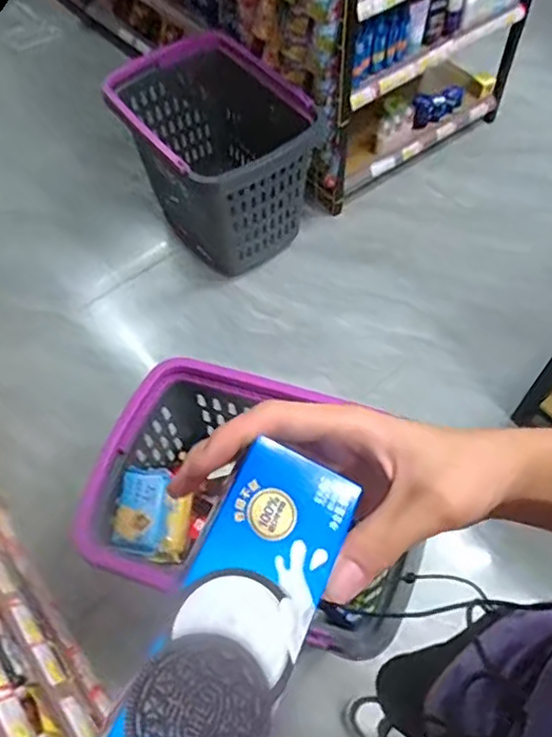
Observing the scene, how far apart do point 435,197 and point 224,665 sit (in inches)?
84.28

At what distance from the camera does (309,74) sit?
1.707 meters

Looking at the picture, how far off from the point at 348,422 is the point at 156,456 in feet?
3.475

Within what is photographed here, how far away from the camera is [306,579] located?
0.246 m

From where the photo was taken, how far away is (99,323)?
193.6 centimetres

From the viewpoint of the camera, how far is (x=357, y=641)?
2.988ft

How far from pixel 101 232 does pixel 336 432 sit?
1.921m

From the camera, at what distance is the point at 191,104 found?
1931 mm

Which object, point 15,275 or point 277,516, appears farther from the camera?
point 15,275

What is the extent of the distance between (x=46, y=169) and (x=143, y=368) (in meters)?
1.050

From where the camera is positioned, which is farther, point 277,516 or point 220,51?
point 220,51

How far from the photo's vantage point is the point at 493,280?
201.6cm

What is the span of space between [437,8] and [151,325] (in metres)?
1.285

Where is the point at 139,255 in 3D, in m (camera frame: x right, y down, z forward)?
(-0.462, -0.381, 2.007)

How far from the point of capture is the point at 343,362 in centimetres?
180.9

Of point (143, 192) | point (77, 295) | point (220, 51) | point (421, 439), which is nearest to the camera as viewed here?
point (421, 439)

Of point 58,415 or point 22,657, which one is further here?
point 58,415

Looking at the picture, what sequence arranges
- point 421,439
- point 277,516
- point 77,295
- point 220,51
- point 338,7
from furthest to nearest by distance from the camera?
1. point 77,295
2. point 220,51
3. point 338,7
4. point 421,439
5. point 277,516

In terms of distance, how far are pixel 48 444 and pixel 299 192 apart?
101.0cm

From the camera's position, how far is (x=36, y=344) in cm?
187.5

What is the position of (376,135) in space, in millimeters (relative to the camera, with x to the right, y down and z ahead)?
(334, -773, 1969)

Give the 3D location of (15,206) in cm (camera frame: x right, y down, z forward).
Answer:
(-95.6, -59.5, 217.4)

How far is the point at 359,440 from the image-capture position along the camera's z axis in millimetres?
285
